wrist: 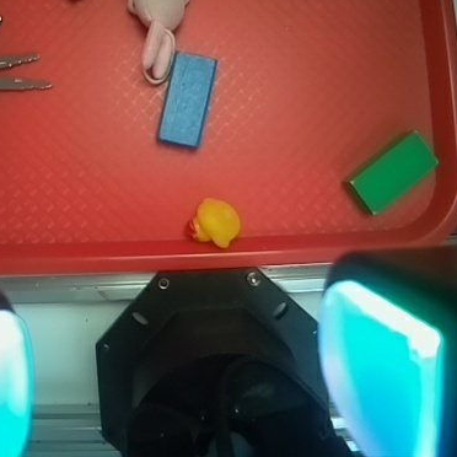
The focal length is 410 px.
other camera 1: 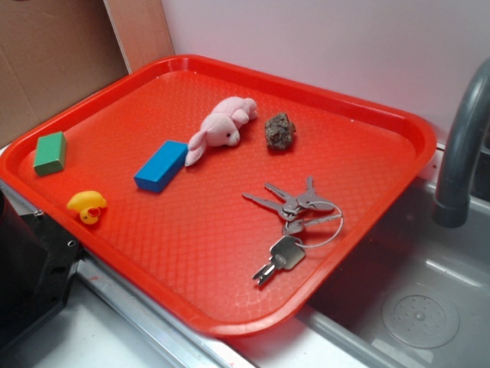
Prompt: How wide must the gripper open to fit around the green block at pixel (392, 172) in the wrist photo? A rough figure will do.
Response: 3 centimetres.

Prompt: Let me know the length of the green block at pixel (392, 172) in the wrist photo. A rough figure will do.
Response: 6 centimetres.

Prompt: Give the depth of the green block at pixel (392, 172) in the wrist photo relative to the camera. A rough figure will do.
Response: 27 centimetres.

